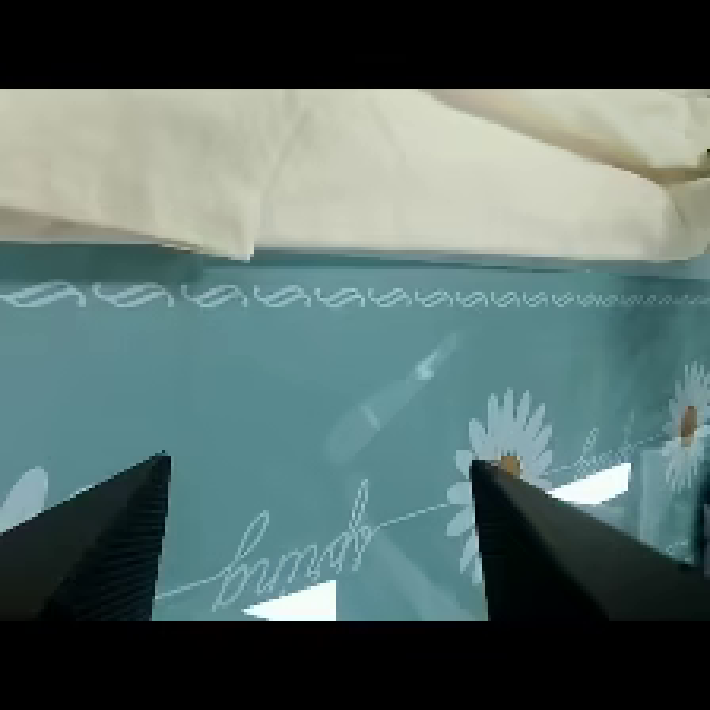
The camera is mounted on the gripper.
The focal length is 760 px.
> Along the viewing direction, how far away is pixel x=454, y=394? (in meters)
0.415 m.
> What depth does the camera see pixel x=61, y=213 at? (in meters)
0.246 m.
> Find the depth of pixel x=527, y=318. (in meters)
0.461 m.
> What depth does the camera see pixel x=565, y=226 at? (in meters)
0.476 m.
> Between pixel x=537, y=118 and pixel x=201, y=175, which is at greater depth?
Pixel x=537, y=118.
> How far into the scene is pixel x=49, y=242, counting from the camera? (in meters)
0.244 m.
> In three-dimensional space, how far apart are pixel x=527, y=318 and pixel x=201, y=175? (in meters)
0.248 m.
